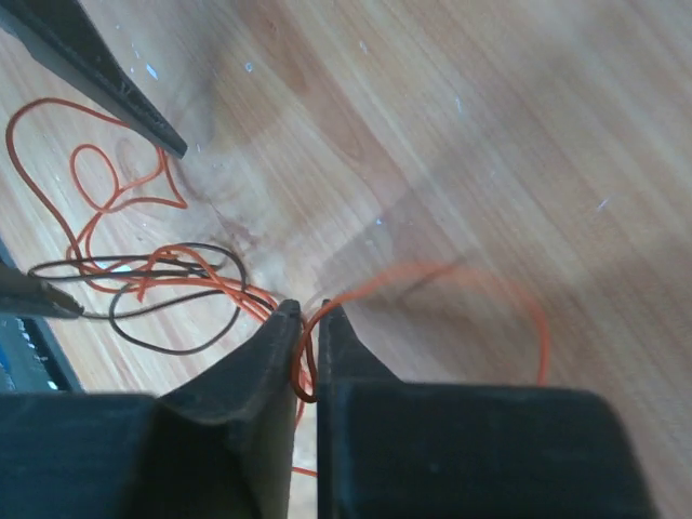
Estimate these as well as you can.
Pixel (136, 214) or pixel (281, 142), which one's closer? Reply in plain English.
Pixel (281, 142), it seems.
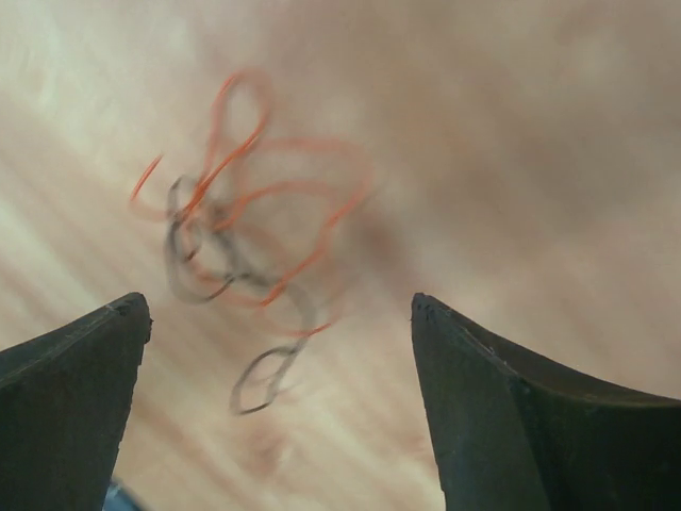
Pixel (624, 278) or pixel (35, 428), which one's closer? Reply in plain English.
Pixel (35, 428), it seems.
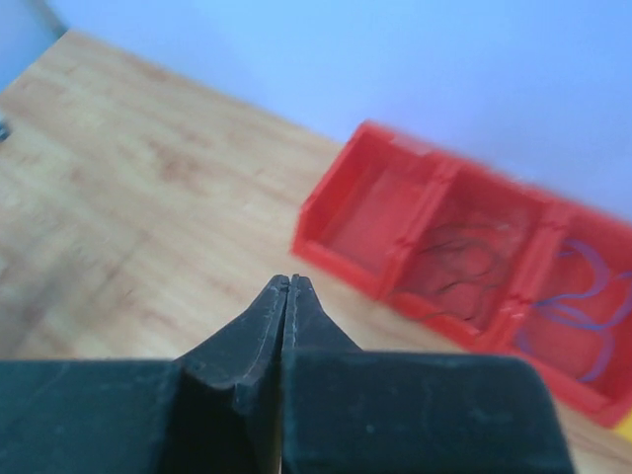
Pixel (541, 263) or pixel (89, 251), which one's closer? Reply in plain English.
Pixel (541, 263), it seems.
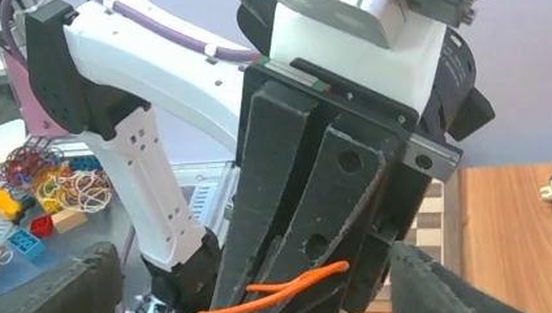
Pixel (64, 86) or pixel (202, 77), which one's closer? Reply in plain English.
Pixel (202, 77), it seems.
